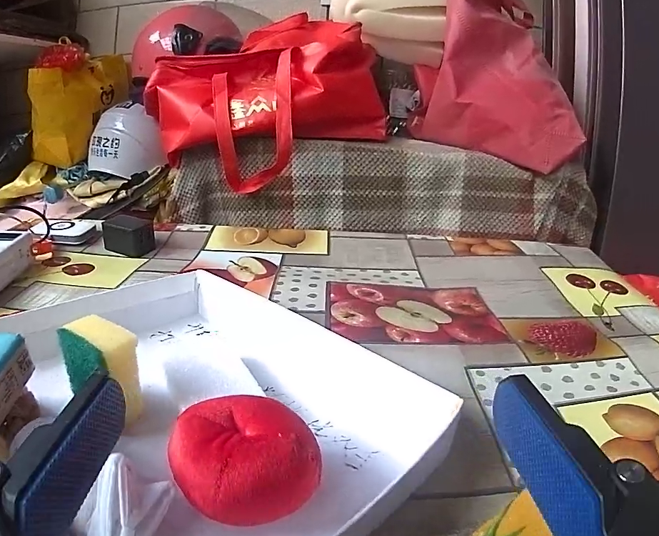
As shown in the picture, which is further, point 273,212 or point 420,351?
point 273,212

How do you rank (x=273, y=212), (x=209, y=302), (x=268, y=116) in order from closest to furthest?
(x=209, y=302), (x=268, y=116), (x=273, y=212)

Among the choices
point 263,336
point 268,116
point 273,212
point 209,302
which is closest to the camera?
point 263,336

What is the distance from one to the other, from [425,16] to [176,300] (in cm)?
65.2

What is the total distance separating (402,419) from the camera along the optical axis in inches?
9.46

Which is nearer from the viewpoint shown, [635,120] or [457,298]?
[457,298]

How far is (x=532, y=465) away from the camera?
3.41 inches

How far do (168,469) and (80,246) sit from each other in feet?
1.396

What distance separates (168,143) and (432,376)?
597 mm

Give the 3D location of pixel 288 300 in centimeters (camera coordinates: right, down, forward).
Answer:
(-3.8, 3.1, 41.7)

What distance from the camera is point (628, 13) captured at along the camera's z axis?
1.797 ft

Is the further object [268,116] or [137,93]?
[137,93]

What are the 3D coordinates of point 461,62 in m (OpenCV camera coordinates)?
(0.217, -0.328, 0.634)

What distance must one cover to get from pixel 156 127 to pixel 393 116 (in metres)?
0.477

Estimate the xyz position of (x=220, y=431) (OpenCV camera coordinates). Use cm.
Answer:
(-4.6, 7.0, 17.5)

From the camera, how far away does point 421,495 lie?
0.675ft

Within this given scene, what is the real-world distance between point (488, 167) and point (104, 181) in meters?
0.716

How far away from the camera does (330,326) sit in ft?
1.224

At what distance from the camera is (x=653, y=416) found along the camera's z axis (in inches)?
9.72

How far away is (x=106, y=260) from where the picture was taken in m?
0.482

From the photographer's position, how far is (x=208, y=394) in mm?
244

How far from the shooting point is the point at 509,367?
1.047 feet

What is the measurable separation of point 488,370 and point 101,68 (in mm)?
968
